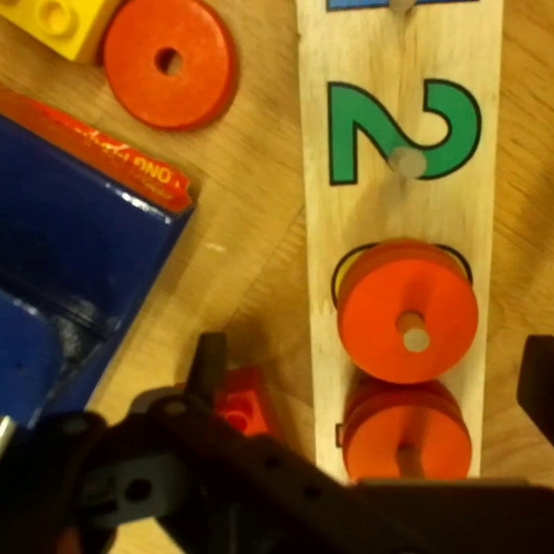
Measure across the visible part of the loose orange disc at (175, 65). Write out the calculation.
Actual size: about 3.7 cm
Opposite edges: (102, 65), (237, 65)
Size in the image = 237 - 102 = 135 px
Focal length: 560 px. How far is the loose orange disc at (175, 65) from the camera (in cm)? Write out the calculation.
Distance from the camera = focal length * actual size / size in the image = 560 * 3.7 / 135 = 15.3 cm
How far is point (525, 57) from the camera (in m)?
0.158
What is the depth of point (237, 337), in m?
0.189
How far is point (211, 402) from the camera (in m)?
0.126
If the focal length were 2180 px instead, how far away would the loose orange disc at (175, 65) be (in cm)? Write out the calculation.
Distance from the camera = focal length * actual size / size in the image = 2180 * 3.7 / 135 = 59.7 cm
